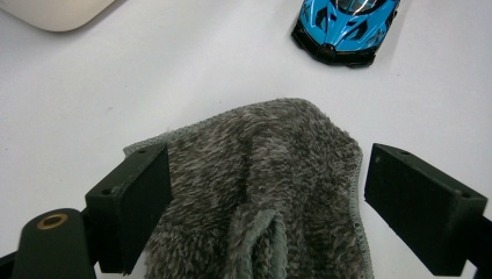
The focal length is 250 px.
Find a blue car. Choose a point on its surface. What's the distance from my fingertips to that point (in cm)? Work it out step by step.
Where the fingertips would meet: at (267, 156), depth ~ 11.4 cm
Blue car: at (342, 26), depth ~ 18.6 cm
Ahead = object depth - fingertip depth = 18.6 - 11.4 = 7.2 cm
Right of the fingertips ~ 6.2 cm
Down from the fingertips ~ -9.2 cm
Straight-line distance = sqrt(ahead**2 + right**2 + down**2) = sqrt(7.2**2 + 6.2**2 + (-9.2)**2) = 13.2 cm
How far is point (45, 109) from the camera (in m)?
0.186
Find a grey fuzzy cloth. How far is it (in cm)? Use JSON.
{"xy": [260, 221], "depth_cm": 8.3}
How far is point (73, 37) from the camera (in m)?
0.215
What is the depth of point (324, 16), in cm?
19.0
